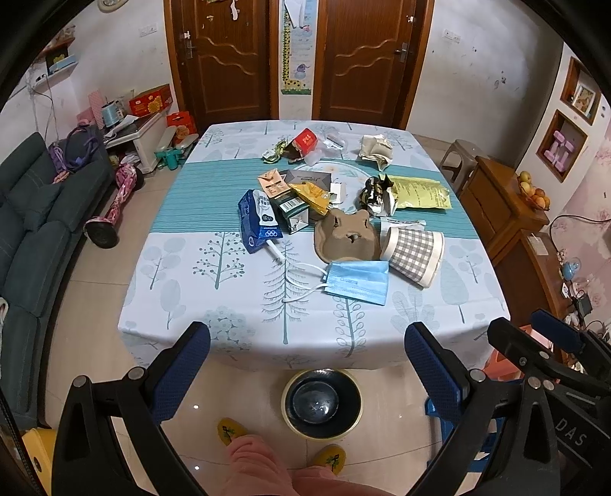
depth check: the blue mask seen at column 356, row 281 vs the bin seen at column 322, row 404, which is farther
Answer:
bin
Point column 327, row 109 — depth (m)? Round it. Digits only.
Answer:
1.91
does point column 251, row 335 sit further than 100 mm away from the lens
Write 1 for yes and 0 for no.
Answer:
1
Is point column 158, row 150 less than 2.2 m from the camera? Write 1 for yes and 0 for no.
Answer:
1
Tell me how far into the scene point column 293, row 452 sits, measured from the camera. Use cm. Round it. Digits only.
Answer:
66
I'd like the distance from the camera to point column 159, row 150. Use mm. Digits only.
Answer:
1454
